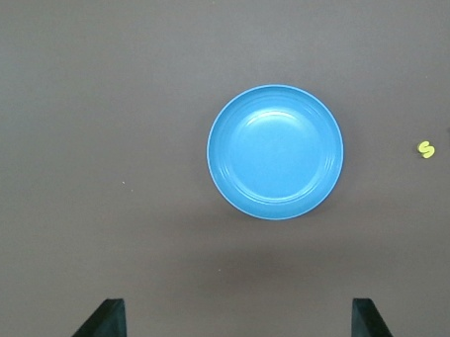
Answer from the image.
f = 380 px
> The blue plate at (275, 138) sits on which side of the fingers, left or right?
Right
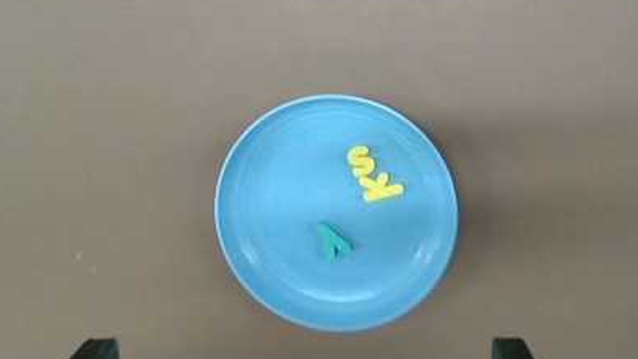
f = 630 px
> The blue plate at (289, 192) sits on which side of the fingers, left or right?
Left
